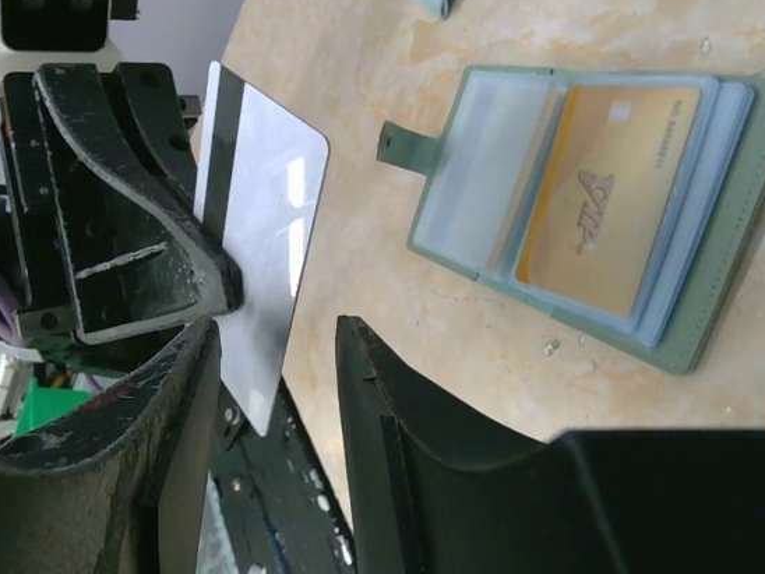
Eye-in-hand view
Taking its longest dimension, the tan-orange credit card near <623, 130> measures about 8.6 cm.
From the viewpoint of this photo, the tan-orange credit card near <623, 130> is 23.1 cm away.
